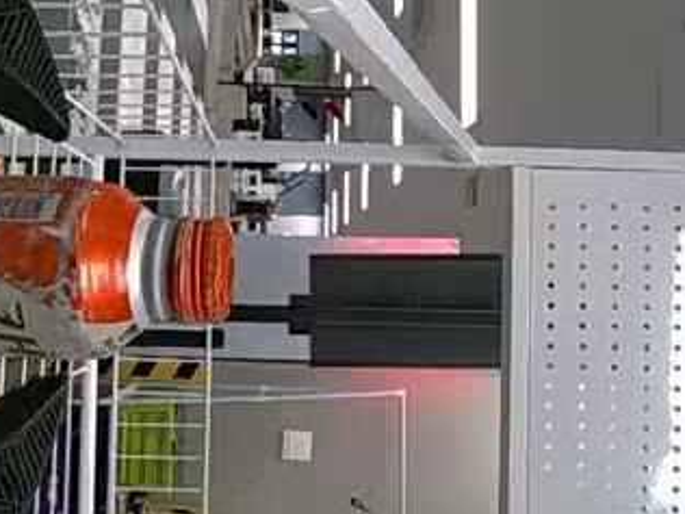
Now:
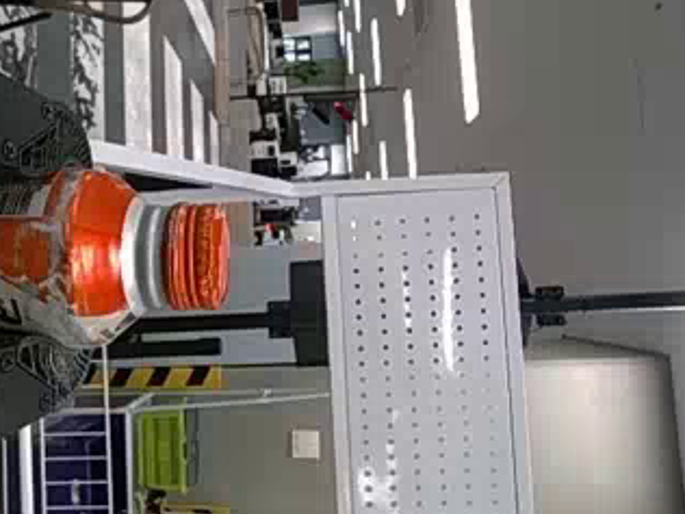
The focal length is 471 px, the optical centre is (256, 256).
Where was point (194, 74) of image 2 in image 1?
[186, 51]
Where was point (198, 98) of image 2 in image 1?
[188, 77]
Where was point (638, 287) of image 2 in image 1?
hidden
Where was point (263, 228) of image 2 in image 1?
[239, 219]
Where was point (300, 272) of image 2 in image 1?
[320, 266]
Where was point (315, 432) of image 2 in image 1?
[307, 433]
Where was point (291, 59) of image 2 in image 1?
[277, 52]
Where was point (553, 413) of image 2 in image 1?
hidden
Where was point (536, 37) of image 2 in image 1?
[545, 47]
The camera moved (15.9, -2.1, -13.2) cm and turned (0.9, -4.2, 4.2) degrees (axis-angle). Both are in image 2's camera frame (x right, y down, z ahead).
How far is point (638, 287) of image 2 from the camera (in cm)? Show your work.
Same point in image 1: hidden, so can't triangulate
Estimated depth ~ 210.6 cm
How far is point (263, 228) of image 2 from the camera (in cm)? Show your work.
Same point in image 1: (239, 219)
Lens distortion: small
Without the rotation = (239, 219) rotated by (-0.9, 4.2, -4.2) degrees = (271, 227)
Parallax in x = 271 - 263 = 8 px, too small to triangulate
Estimated depth ~ 908.4 cm
